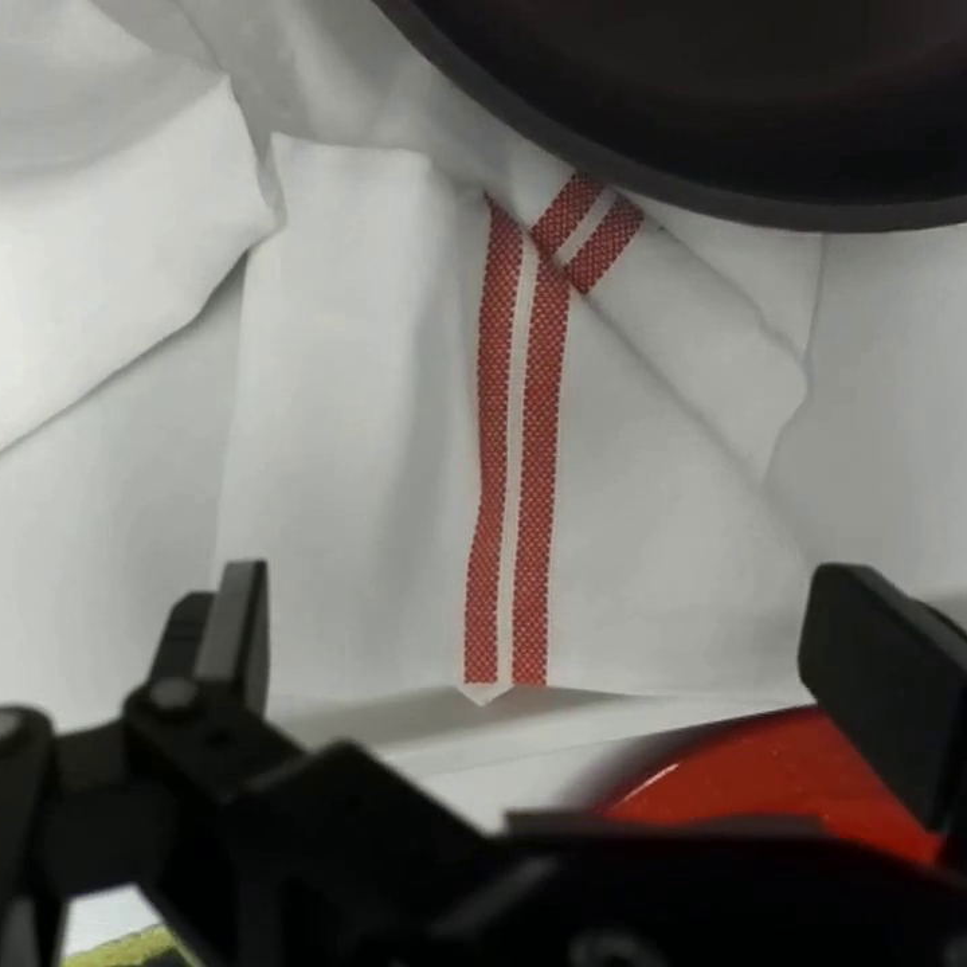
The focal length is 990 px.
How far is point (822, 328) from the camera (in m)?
0.293
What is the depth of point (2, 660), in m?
0.306
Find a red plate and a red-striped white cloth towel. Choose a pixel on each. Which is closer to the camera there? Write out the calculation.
Red plate: at (778, 767), depth ~ 30.3 cm
Red-striped white cloth towel: at (521, 387), depth ~ 25.9 cm
Comparison: 25.9 < 30.3
Closer to the camera: red-striped white cloth towel
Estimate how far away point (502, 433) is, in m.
0.261
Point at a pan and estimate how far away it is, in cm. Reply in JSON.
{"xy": [819, 116], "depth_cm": 27.3}
